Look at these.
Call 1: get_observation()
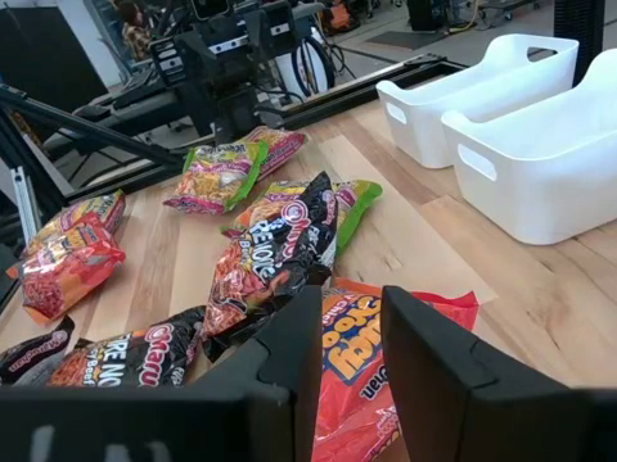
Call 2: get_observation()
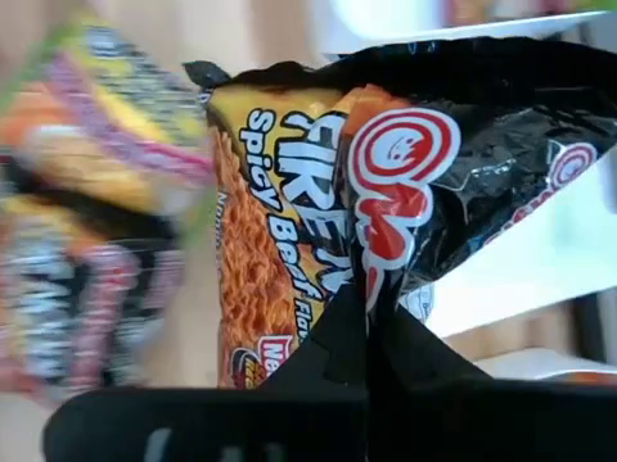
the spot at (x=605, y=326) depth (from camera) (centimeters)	35.4
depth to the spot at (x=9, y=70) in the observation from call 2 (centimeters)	26.4
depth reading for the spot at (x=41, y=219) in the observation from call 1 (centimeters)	70.3
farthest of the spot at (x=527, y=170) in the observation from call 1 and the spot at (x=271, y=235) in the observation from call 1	spot at (x=271, y=235) in the observation from call 1
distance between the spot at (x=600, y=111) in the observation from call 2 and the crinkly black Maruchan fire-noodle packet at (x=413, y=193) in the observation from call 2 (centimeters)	4.8
